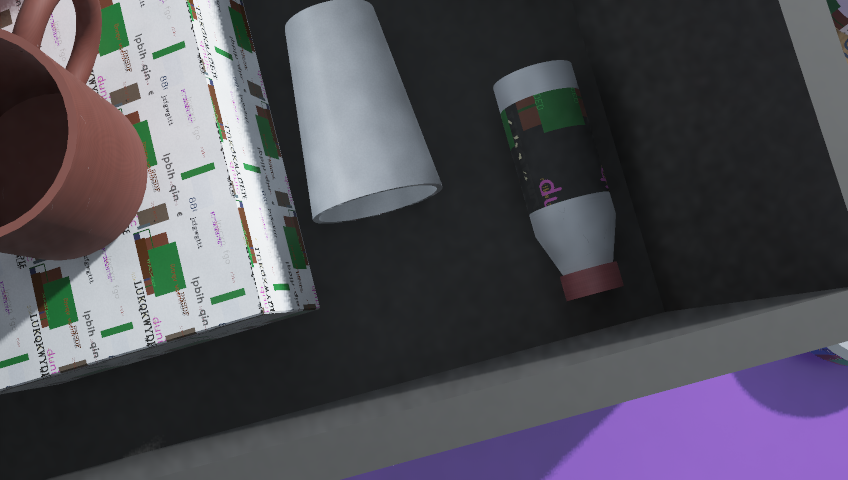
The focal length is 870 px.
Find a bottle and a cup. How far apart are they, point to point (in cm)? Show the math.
Bottle: pixel (561, 174), depth: about 43.2 cm
Cup: pixel (354, 116), depth: about 41.4 cm
Gap in the image plane: about 10.5 cm
Depth gap = 43.2 - 41.4 = 1.8 cm
Total distance = sqrt(gap in the image plane^2 + depth gap^2) = sqrt(10.5^2 + 1.8^2) = 10.7 cm
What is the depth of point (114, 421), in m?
0.460
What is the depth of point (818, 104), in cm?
25.8
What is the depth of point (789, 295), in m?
0.305
